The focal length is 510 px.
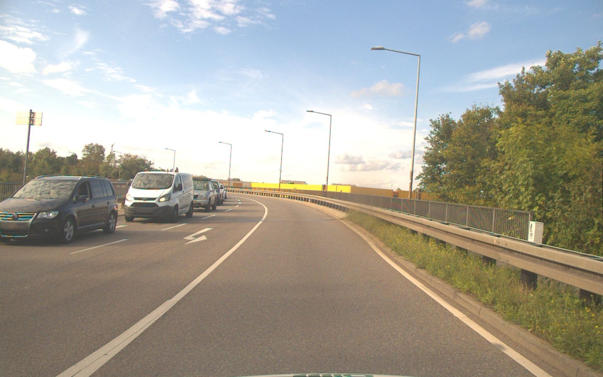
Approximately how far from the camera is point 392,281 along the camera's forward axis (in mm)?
8275

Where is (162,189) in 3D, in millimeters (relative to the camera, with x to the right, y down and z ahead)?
(-5617, 151, 19752)

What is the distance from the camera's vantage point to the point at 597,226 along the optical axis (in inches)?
447

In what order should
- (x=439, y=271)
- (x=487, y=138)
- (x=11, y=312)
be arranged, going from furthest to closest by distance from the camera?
1. (x=487, y=138)
2. (x=439, y=271)
3. (x=11, y=312)

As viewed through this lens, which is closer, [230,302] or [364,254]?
[230,302]

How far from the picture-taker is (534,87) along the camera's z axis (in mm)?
28812

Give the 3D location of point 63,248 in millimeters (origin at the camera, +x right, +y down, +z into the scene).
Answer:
(-5650, 1385, 11787)

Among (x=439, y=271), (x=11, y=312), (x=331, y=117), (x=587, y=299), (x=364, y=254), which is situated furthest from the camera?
(x=331, y=117)

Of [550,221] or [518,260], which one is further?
[550,221]

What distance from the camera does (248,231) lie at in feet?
55.7

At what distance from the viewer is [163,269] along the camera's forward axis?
30.0 feet

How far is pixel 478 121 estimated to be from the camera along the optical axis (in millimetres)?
24416

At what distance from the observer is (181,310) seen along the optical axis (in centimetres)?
626

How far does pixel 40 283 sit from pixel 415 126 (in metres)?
22.7

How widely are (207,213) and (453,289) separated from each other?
20.1 meters

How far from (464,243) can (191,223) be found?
13448mm

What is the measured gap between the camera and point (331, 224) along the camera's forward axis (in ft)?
69.3

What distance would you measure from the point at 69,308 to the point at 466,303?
199 inches

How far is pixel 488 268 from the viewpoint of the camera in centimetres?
725

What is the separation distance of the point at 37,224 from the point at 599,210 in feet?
42.7

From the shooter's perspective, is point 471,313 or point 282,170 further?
point 282,170

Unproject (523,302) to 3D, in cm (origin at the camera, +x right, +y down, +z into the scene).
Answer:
(245, 126, 572)

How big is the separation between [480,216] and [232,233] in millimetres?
8030
